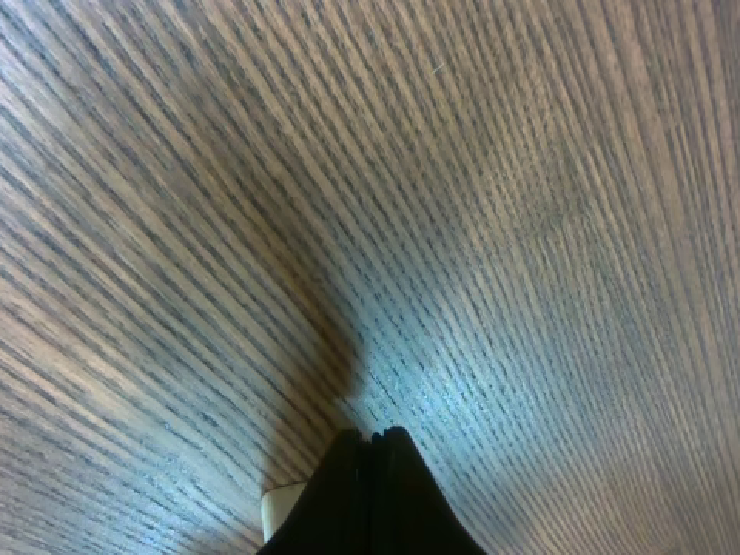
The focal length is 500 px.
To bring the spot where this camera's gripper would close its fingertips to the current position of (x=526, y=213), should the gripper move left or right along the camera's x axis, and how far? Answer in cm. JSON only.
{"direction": "right", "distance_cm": 3.0}

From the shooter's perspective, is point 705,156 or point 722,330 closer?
point 705,156

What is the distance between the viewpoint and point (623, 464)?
0.149 metres

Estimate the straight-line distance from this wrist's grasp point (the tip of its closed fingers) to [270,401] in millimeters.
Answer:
22

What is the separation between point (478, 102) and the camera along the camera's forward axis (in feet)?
0.271

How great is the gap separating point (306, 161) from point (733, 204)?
0.097 metres

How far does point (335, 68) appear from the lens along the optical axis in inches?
2.90

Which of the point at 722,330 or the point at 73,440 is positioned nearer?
the point at 73,440

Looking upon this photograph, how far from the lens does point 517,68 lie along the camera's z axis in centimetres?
8.1

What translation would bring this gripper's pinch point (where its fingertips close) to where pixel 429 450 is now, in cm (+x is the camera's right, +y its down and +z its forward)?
(1.4, 0.8, 2.5)

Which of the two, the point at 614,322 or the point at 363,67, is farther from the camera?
the point at 614,322

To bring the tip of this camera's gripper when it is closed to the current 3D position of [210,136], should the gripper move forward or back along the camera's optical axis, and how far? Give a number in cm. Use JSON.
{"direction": "back", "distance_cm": 2.2}

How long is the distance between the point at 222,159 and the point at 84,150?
1.9 centimetres

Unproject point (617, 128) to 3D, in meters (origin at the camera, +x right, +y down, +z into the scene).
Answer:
(0.046, -0.028, 0.092)

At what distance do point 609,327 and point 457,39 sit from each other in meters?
0.077

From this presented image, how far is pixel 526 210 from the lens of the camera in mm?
95

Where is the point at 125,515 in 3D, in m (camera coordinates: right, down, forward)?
(-0.050, 0.049, 0.103)

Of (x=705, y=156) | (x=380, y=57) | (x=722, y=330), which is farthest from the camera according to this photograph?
(x=722, y=330)

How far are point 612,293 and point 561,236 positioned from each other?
0.024 meters

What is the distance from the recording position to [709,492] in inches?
6.91

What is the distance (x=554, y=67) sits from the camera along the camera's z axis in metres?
0.083

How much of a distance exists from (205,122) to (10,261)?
36 mm

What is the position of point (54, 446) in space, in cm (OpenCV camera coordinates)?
(-5.7, 3.1, 9.1)

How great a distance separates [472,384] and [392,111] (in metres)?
0.064

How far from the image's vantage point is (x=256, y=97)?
0.073 meters

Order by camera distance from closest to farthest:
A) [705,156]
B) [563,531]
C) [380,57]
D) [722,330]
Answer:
[380,57] < [705,156] < [722,330] < [563,531]

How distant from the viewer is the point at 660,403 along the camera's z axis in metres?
0.139
